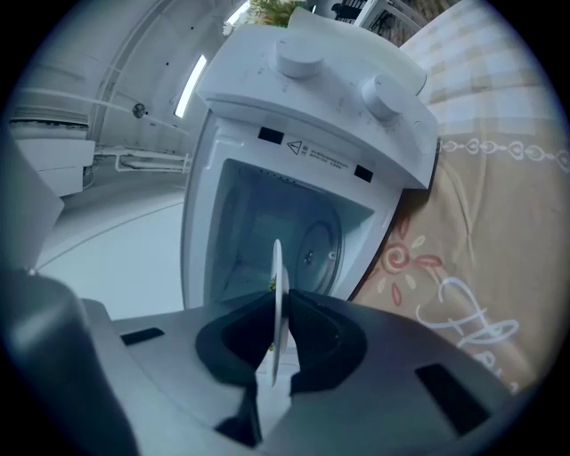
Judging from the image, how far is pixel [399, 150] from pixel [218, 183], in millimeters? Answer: 166
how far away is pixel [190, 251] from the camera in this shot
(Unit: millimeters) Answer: 128
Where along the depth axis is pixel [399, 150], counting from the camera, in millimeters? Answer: 86
